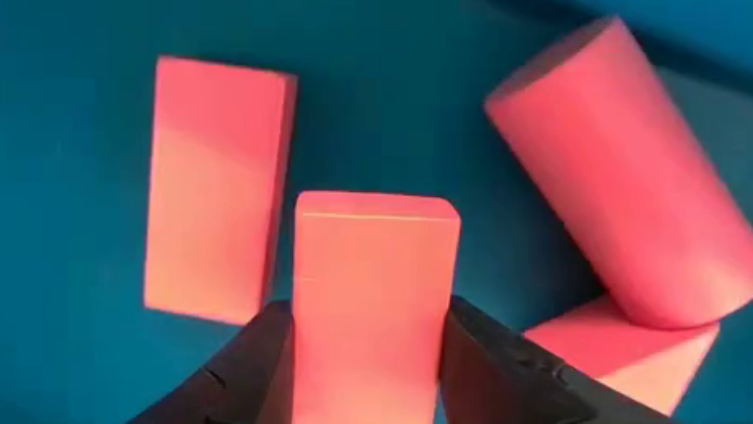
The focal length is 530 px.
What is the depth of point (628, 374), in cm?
11.5
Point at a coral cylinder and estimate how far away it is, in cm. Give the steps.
Position in the image: (623, 172)
Edge pixels: (567, 229), (698, 142)
Size in the image = sqrt((698 - 567)**2 + (229 - 142)**2) = 157 px
Real size ~ 3.3 cm
Distance from the camera = focal length * real size / size in the image = 530 * 3.3 / 157 = 11.1 cm
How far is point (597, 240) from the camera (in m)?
0.119
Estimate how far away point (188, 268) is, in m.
0.140
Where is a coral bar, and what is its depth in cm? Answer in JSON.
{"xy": [369, 331], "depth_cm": 9.4}
